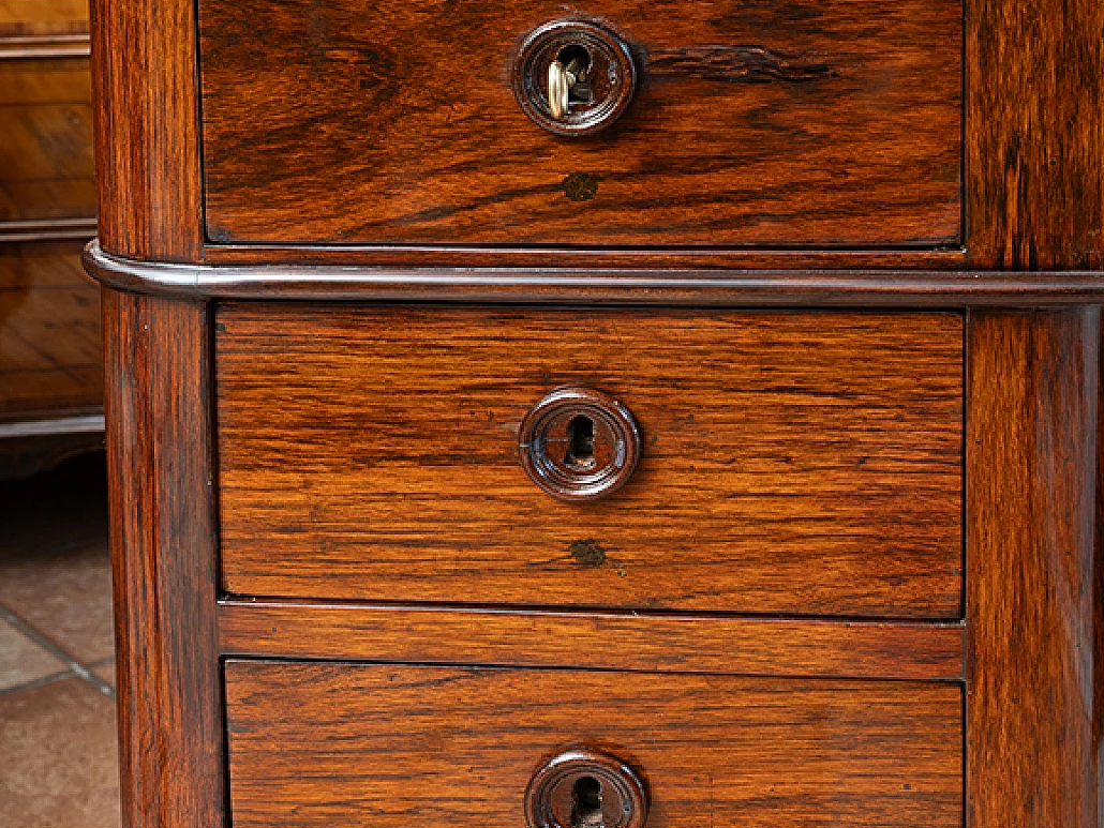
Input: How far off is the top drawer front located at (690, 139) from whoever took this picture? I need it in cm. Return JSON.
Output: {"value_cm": 126.9}
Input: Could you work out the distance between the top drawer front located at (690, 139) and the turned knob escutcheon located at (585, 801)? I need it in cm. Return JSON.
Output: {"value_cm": 30.1}
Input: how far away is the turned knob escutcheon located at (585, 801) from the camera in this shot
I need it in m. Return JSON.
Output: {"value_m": 1.388}
